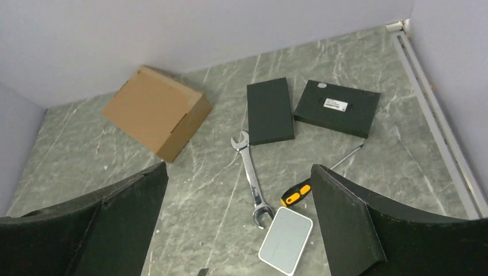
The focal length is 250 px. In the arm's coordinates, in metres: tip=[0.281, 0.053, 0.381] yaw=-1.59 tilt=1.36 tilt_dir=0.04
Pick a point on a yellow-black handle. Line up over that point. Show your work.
Yellow-black handle: pixel (298, 191)
Going straight down, the gripper lands at: (305, 234)
Error right in the picture ≈ -0.004 m
Error up in the picture ≈ 0.078 m
Picture right, in the arm's axes = (cos(yaw), sin(yaw)) = (cos(-1.59), sin(-1.59)) = (-0.019, -1.000)
Picture up, in the arm's axes = (-sin(yaw), cos(yaw)) = (1.000, -0.019)
Move = error right * picture right + error up * picture up = -0.004 * (-0.019, -1.000) + 0.078 * (1.000, -0.019) = (0.078, 0.003) m
Goal = tip + move = (0.281, 0.053) + (0.078, 0.003) = (0.359, 0.056) m
Distance to move = sqrt(0.078^2 + 0.003^2) = 0.078 m
Lined up to begin with (within 0.02 m)? 0.078 >= 0.02, so no
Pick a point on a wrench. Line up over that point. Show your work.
Wrench: pixel (263, 209)
Going straight down, the gripper lands at: (305, 234)
Error right in the picture ≈ -0.081 m
Error up in the picture ≈ 0.051 m
Picture right, in the arm's axes = (cos(yaw), sin(yaw)) = (cos(-1.59), sin(-1.59)) = (-0.019, -1.000)
Picture up, in the arm's axes = (-sin(yaw), cos(yaw)) = (1.000, -0.019)
Move = error right * picture right + error up * picture up = -0.081 * (-0.019, -1.000) + 0.051 * (1.000, -0.019) = (0.053, 0.080) m
Goal = tip + move = (0.281, 0.053) + (0.053, 0.080) = (0.334, 0.133) m
Distance to move = sqrt(0.053^2 + 0.080^2) = 0.096 m
Lined up to begin with (within 0.02 m)? 0.096 >= 0.02, so no
